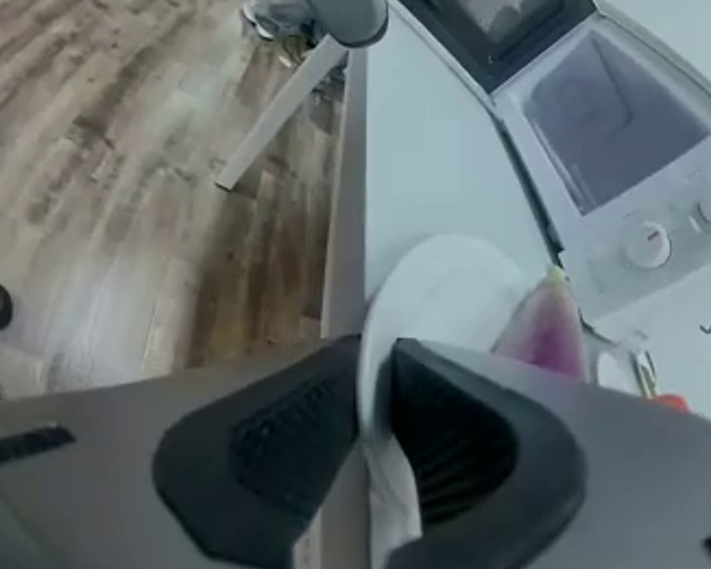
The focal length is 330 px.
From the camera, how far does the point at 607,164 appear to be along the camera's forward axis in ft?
1.096

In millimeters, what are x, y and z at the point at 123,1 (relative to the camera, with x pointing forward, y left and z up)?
(847, 974, 1025)

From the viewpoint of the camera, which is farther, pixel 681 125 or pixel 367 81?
pixel 681 125

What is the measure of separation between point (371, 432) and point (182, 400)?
6.2 centimetres

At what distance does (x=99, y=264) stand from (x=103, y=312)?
11.4 centimetres

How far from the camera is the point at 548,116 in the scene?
0.518m

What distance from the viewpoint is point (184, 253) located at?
0.855m

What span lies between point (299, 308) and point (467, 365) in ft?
3.175

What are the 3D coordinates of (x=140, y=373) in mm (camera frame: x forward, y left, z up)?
(711, 478, -223)

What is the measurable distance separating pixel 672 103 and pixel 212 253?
1.024 m

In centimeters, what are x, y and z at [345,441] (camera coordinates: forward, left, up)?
(11.3, 0.4, -5.3)

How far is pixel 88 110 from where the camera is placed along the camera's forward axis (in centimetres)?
73.3

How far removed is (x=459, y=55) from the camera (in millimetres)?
432

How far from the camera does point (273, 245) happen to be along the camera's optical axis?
1055mm

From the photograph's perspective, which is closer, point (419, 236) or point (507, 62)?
point (419, 236)

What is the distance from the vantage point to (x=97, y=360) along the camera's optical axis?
0.657 meters

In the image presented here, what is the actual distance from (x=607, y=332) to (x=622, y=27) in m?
0.429

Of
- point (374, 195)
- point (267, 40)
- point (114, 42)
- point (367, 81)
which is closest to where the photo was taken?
point (374, 195)

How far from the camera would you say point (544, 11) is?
34.5 centimetres

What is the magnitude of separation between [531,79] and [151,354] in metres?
0.970

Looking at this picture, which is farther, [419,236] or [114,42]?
[114,42]

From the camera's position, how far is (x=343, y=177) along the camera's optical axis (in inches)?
7.21

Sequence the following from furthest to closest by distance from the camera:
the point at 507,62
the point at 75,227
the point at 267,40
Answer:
the point at 267,40
the point at 75,227
the point at 507,62
